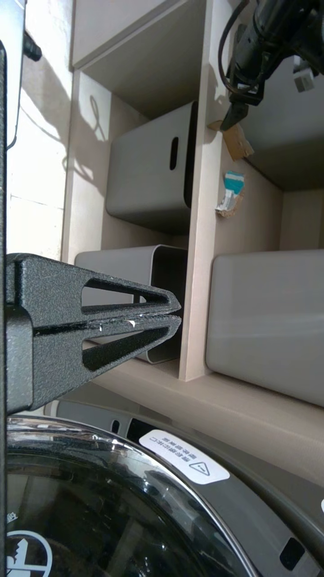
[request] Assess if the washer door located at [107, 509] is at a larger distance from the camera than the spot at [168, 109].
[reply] no
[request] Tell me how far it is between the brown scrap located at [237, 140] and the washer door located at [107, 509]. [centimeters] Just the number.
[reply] 64.9
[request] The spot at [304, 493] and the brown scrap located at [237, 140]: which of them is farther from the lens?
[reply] brown scrap located at [237, 140]
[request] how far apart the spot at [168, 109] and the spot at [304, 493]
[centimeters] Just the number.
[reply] 102.4
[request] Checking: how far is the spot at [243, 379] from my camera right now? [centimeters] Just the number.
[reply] 56.4
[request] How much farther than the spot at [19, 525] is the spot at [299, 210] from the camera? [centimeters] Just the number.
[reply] 61.1
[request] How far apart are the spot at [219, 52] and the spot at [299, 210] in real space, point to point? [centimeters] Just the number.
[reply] 48.6
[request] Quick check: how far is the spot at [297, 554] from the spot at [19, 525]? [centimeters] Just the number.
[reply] 22.2
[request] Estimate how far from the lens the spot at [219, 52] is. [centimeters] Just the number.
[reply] 51.1
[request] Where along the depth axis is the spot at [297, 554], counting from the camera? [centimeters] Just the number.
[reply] 22.5
